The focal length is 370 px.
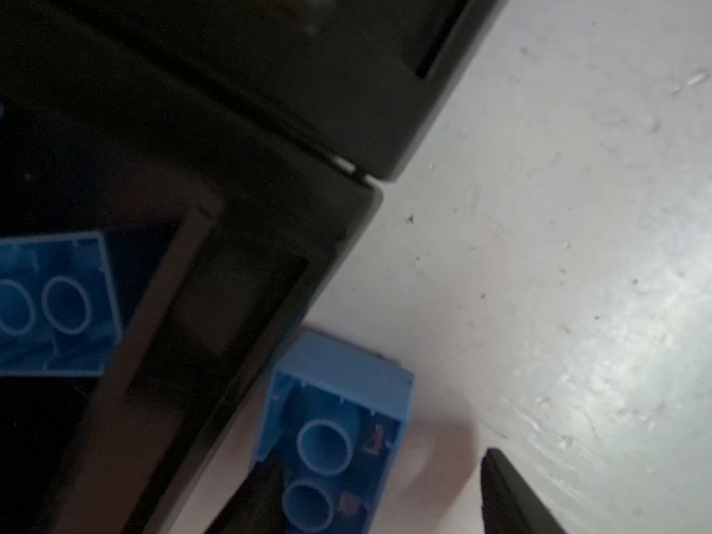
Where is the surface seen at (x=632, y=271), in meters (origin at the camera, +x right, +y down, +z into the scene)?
(0.065, 0.001, 0.083)

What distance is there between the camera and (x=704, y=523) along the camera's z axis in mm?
91

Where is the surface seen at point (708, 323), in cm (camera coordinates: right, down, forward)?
(8.2, 1.2, 8.2)

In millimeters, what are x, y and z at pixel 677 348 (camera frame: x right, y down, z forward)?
(77, 18, 84)

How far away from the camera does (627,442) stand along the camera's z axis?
0.301ft

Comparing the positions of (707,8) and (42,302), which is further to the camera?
(42,302)

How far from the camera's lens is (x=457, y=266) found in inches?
3.66

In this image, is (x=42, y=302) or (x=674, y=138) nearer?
(x=674, y=138)

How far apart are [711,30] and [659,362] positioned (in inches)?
2.70

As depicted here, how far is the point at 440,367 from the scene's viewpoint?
9.9cm

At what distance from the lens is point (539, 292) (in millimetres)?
89

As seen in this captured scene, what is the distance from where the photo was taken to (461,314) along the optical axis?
95mm

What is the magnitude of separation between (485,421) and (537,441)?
14 mm

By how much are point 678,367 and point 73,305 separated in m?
0.149

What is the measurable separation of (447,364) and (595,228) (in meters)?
0.048

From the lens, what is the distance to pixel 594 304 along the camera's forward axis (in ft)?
0.285

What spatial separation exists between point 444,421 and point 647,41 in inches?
3.78

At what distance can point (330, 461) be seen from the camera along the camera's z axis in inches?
3.53

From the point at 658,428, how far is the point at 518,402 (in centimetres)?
3.4

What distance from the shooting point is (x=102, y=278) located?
0.311ft
